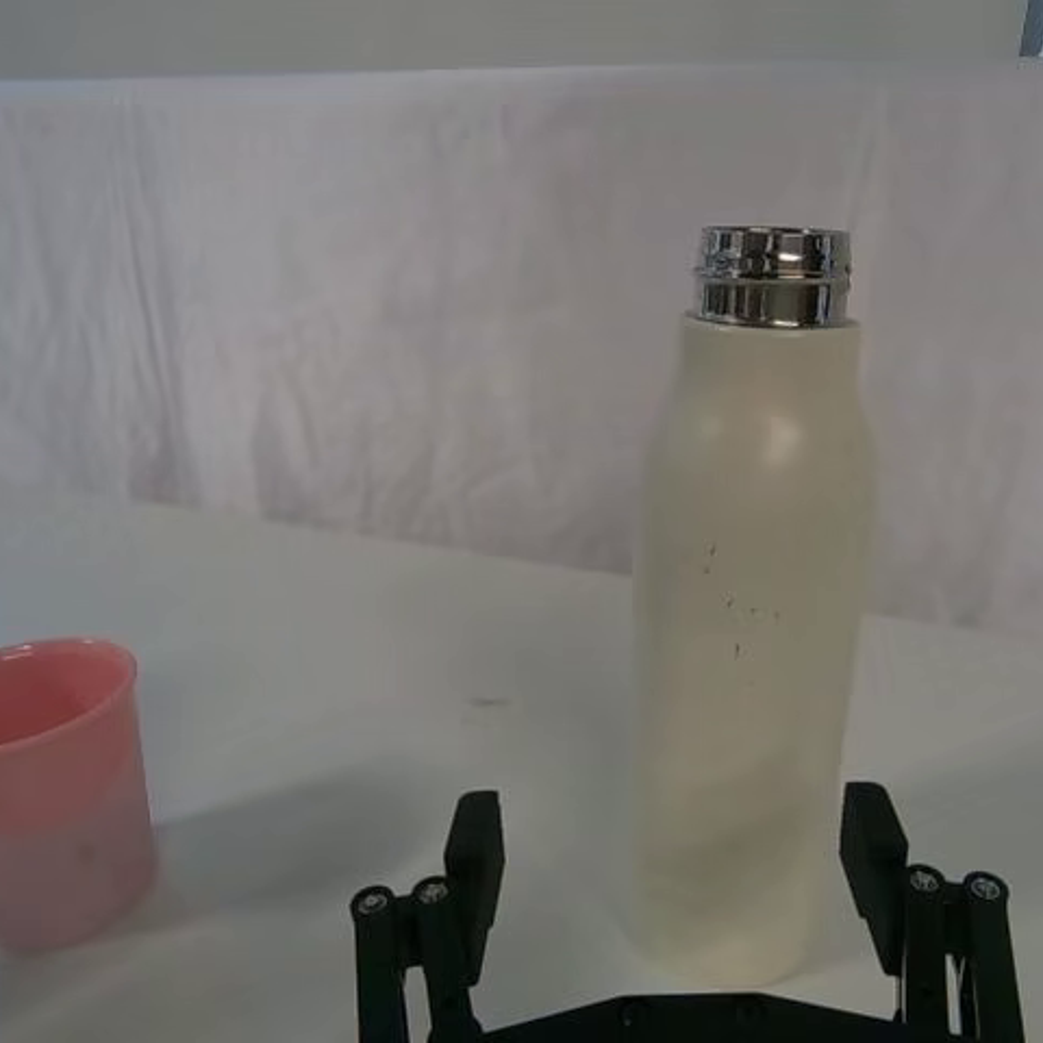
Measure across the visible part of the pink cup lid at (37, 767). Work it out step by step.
Actual size ~ 10.1 cm
Edges: (25, 645), (57, 947)
Apparent size = sqrt((57 - 25)**2 + (947 - 645)**2) = 304 px
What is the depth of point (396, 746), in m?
0.384
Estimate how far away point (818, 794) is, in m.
0.243
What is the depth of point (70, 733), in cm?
25.6
